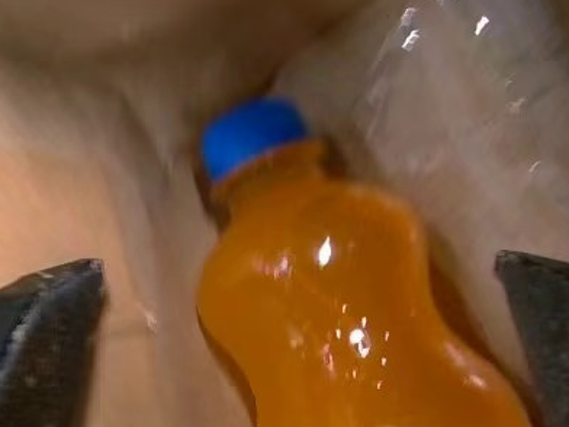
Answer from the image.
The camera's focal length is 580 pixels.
Range to the spot at (386, 154)? [centimetres] Just the number.
13.3
Find the depth of the orange soda bottle at (366, 397). [centimetres] Just the number.
9.4
Measure the straight-line distance from the spot at (369, 401) to the spot at (465, 118). [centimetres] Just the number.
6.7
depth from camera for the spot at (465, 118)
[centimetres] Just the number.
12.9
I'm trying to tell which is farther from the camera, the spot at (60, 53) or the spot at (537, 389).
spot at (60, 53)
Is distance camera to the spot at (113, 340) smaller than 4cm? True or false?
False
Who's closer to the camera, the spot at (369, 401) or the spot at (6, 371)?
spot at (6, 371)
